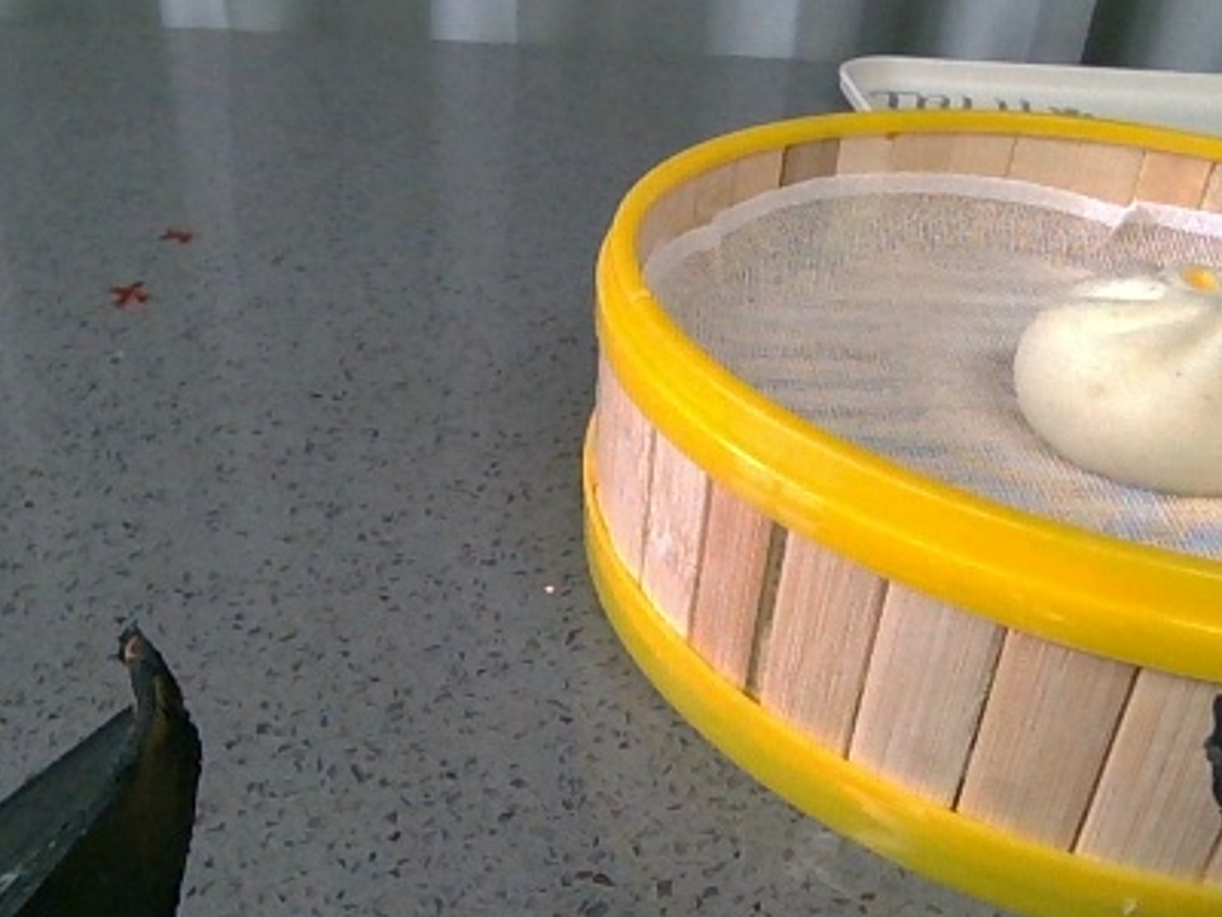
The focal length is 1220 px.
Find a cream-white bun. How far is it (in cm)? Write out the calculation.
Location: (1168, 380)
Opposite edges: (1167, 270), (1167, 490)
Size in pixels = 490 - 270 = 220 px
Physical size ≈ 4.5 cm
Distance from the camera = focal length · physical size / size in pixels = 1220 · 4.5 / 220 = 25.0 cm
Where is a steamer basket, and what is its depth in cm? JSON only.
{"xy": [976, 683], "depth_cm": 17.6}
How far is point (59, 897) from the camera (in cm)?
7.6
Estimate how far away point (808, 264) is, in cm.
32.5
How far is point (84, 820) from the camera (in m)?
0.080
